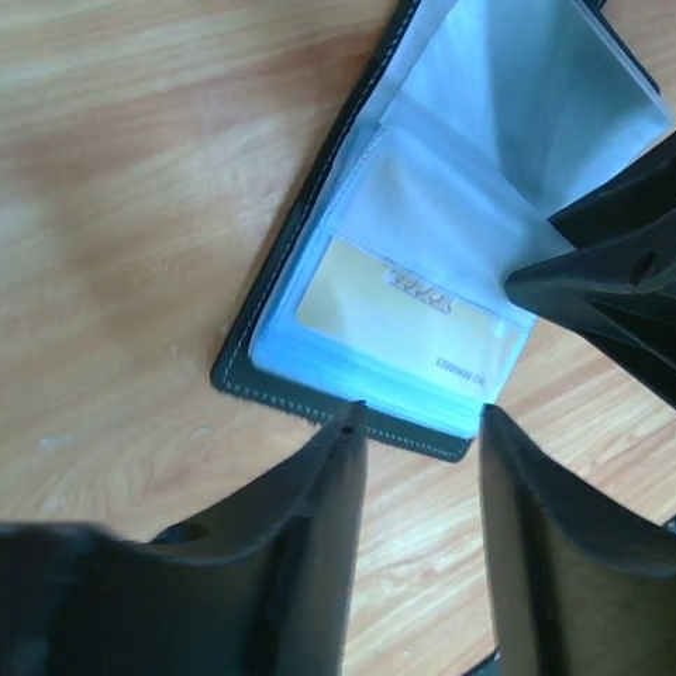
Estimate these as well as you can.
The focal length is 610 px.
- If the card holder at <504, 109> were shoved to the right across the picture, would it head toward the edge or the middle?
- The edge.
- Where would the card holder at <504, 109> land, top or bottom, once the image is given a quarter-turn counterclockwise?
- Top.
